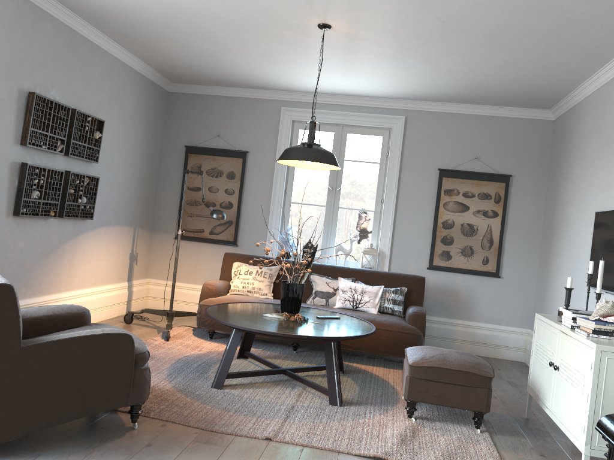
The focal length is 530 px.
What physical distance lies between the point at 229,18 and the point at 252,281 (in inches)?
99.1

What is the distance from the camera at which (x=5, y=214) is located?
3993 mm

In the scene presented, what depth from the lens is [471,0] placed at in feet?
11.1

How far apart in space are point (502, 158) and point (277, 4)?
10.7ft

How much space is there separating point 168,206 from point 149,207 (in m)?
0.23

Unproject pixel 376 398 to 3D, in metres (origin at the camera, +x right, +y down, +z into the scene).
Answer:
(0.50, 1.24, 3.84)

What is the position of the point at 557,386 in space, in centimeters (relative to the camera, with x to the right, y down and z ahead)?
(152, 97, 322)

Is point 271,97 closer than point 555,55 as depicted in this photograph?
No

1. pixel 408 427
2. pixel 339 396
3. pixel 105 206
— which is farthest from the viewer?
pixel 105 206

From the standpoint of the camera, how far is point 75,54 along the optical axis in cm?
461

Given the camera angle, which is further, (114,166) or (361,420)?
(114,166)

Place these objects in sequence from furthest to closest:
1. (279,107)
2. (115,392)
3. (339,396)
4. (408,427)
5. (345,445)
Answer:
(279,107) > (339,396) > (408,427) > (345,445) > (115,392)

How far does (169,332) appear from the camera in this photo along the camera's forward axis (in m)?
5.06

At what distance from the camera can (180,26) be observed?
4436 mm

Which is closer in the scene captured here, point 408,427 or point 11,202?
point 408,427

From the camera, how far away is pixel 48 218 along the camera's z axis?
4498 mm

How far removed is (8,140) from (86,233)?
4.39 feet

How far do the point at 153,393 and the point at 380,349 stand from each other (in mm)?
2082

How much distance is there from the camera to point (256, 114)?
6.31 m

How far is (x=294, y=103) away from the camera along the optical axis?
624 cm

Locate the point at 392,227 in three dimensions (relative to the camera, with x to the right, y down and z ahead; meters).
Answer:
(0.96, 0.01, 6.00)

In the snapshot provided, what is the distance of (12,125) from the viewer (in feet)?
13.0

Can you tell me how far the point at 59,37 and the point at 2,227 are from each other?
164 cm
